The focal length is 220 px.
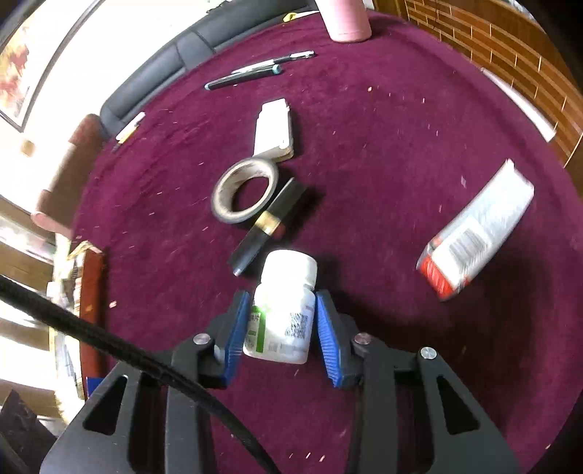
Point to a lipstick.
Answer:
[268,226]

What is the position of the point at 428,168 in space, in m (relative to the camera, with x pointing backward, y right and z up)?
(-0.128, 0.104, 0.050)

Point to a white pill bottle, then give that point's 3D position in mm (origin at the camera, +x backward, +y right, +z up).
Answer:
[282,310], at (-105, 1, -34)

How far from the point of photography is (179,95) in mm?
374

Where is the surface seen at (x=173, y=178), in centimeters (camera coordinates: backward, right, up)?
(-24.8, -13.2, 7.6)

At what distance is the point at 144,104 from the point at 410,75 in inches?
59.80

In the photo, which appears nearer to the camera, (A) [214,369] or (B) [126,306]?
(A) [214,369]

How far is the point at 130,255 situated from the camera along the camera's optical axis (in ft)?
0.773

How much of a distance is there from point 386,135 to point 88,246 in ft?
1.248

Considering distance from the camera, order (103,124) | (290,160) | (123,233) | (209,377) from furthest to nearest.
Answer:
(103,124), (123,233), (290,160), (209,377)

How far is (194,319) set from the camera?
0.536 feet

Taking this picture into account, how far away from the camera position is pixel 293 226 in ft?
0.512

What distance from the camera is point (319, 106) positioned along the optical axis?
190 mm

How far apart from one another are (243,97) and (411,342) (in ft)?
1.035

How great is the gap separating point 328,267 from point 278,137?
11.2cm

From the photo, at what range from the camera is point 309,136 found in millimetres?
180

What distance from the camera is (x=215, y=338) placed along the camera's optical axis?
8.2 centimetres

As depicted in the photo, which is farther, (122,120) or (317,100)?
(122,120)

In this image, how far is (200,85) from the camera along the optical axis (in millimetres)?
343
